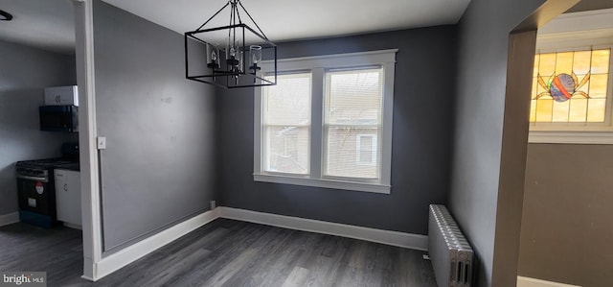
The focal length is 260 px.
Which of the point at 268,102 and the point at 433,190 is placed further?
the point at 268,102

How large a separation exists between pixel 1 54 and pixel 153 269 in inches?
148

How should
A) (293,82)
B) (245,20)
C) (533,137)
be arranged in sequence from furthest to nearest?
(293,82) > (245,20) > (533,137)

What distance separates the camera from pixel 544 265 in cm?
226

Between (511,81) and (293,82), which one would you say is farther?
(293,82)

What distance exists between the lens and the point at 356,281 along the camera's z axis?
242 cm

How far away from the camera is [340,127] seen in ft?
11.0

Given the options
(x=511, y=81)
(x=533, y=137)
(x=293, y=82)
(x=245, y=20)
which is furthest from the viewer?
(x=293, y=82)

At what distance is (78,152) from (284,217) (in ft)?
11.3

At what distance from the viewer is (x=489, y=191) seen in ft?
5.57

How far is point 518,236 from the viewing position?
1.53 meters

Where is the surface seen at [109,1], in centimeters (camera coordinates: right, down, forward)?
(-184, -132, 240)

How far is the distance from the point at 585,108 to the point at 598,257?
1.23 meters

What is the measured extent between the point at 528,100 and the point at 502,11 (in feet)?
1.95

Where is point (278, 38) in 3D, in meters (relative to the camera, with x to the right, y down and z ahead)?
(-0.37, -1.38, 3.41)

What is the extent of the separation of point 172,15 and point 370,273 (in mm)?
3344

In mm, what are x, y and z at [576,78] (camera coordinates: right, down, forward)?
(2248, -543, 2150)

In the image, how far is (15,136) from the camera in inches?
145

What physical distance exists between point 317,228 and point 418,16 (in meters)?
2.80

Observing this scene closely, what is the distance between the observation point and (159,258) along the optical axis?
2.77m

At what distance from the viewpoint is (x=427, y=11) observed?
2.55 m

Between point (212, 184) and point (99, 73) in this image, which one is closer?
point (99, 73)

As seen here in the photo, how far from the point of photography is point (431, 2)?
7.80 ft
